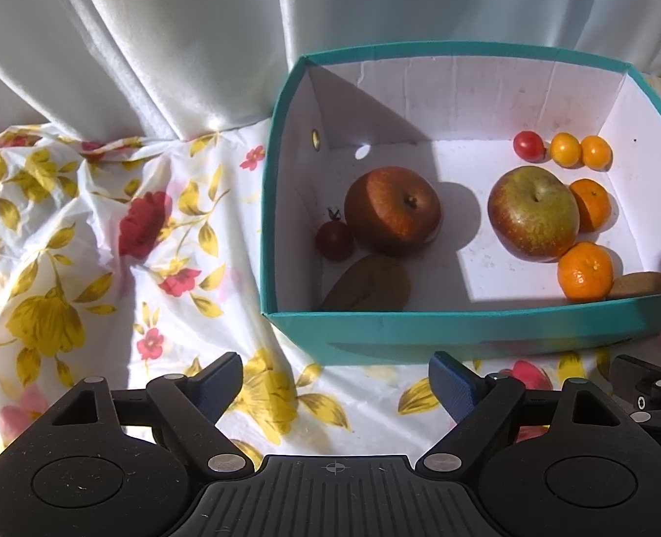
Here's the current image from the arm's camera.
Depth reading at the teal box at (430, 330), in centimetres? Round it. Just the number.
16

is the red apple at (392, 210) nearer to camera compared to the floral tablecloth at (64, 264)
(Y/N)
Y

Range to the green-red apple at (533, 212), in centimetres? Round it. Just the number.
21

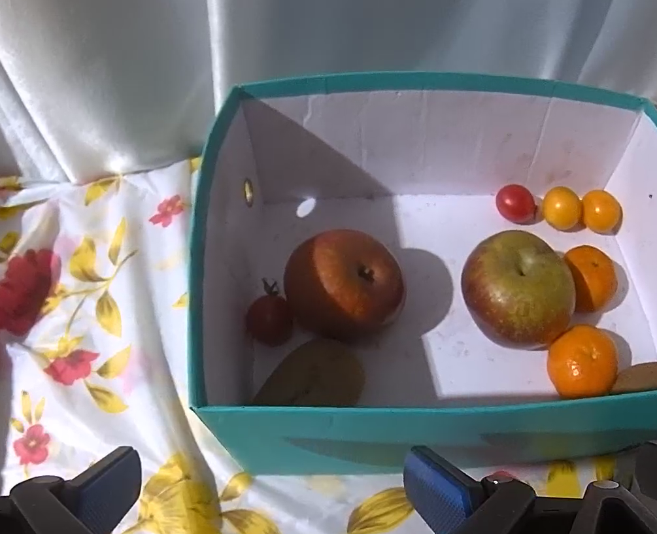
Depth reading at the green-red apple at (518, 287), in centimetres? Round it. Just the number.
25

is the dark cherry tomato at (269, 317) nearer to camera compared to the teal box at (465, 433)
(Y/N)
N

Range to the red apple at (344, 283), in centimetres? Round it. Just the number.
26

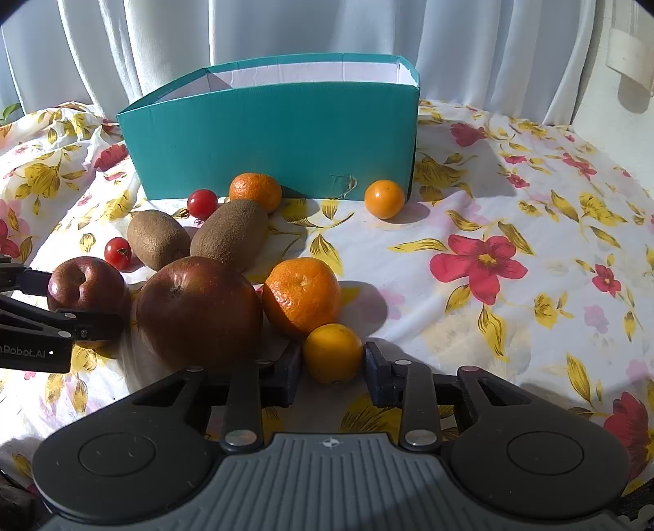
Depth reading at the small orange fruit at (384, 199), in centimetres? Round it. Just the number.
23

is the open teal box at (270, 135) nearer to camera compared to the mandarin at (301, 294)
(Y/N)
N

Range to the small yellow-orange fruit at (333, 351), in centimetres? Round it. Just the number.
13

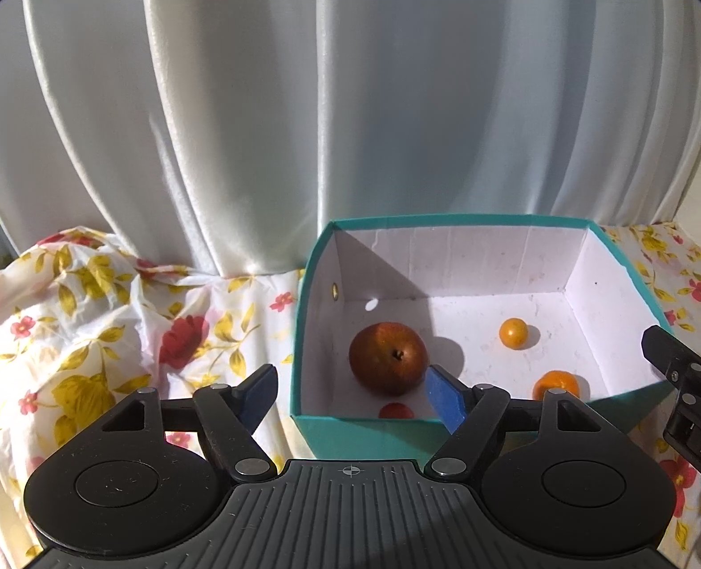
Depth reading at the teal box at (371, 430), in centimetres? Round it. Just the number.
17

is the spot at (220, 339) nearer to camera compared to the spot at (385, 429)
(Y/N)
N

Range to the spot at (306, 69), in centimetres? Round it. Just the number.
28

